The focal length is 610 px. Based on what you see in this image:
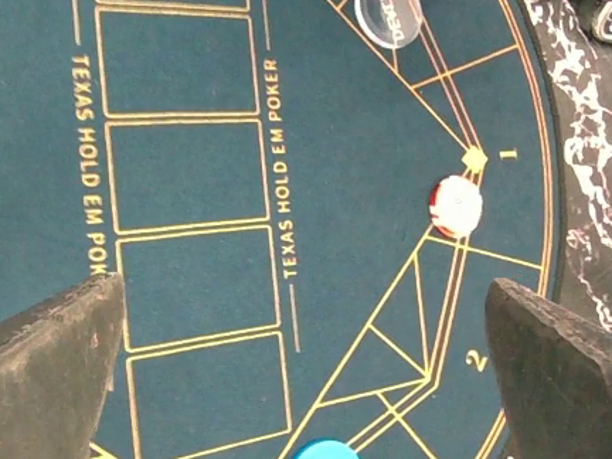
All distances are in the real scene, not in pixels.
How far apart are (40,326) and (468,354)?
1.188 ft

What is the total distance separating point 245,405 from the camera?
1.161ft

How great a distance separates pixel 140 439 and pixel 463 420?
0.217 m

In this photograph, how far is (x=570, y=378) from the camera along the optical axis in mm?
101

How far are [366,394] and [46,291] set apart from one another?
0.200m

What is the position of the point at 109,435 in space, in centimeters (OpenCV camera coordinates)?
(-10.2, 10.7, 32.1)

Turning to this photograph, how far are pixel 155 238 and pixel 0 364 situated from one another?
246 mm

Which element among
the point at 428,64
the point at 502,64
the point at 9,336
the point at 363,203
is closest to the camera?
the point at 9,336

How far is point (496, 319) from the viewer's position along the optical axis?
0.140m

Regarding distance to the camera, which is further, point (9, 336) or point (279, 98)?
point (279, 98)

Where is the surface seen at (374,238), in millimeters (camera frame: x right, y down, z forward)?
(45, 6, 396)

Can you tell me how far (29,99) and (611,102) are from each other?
0.447 m

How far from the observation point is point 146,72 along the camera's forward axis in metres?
0.337

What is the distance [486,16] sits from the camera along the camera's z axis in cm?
44.6

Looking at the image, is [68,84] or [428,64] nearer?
[68,84]

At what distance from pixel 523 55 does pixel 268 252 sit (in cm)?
25.6

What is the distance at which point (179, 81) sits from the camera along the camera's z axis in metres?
0.345

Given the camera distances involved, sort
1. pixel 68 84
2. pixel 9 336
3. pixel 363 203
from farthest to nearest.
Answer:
pixel 363 203
pixel 68 84
pixel 9 336

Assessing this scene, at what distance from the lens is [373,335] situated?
39.3cm

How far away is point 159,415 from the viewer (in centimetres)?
33.3

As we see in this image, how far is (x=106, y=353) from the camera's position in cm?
14.0

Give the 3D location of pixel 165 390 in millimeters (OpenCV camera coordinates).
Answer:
(-76, 87, 335)

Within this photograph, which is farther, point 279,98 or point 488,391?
point 488,391
